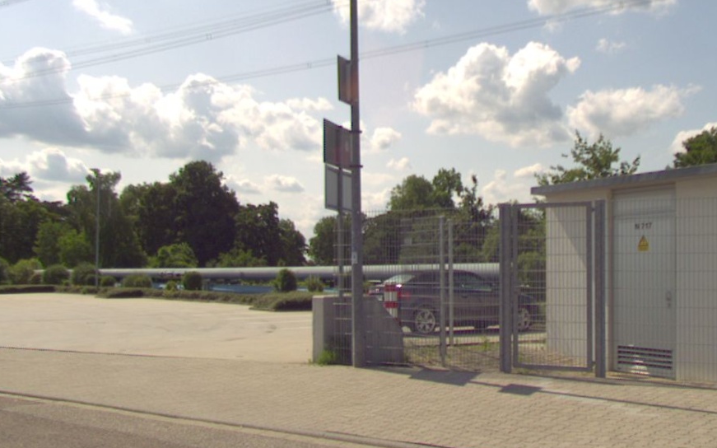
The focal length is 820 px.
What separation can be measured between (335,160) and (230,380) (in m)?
3.45

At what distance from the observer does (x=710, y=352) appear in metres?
10.8

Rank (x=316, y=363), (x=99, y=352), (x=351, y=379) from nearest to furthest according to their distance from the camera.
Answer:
(x=351, y=379) < (x=316, y=363) < (x=99, y=352)

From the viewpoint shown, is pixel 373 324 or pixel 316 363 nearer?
pixel 316 363

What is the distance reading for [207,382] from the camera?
32.6 feet

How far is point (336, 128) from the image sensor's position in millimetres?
11773

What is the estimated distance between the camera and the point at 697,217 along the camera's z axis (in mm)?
10994

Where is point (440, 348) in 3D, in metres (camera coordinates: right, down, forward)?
(1.33, 1.94, 13.02)

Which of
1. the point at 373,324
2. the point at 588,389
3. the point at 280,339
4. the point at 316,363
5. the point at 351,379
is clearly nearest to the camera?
the point at 588,389

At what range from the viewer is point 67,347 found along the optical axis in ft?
46.1

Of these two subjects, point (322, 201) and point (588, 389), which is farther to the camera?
point (322, 201)

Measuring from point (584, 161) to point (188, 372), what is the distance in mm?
34927

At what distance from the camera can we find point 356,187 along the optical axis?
11072mm

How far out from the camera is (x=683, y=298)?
36.6ft

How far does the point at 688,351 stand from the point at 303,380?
539cm

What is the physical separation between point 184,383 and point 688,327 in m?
6.74

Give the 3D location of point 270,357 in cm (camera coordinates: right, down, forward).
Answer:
(-128, 189, 1202)

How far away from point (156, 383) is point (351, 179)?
11.7ft

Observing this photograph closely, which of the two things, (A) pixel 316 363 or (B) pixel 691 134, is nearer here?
(A) pixel 316 363

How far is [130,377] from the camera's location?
10.5 m

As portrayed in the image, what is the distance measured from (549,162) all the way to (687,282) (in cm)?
3412

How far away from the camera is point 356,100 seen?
11.1m

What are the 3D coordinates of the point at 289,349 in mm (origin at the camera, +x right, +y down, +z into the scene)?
(-1097, 1958, 13102)
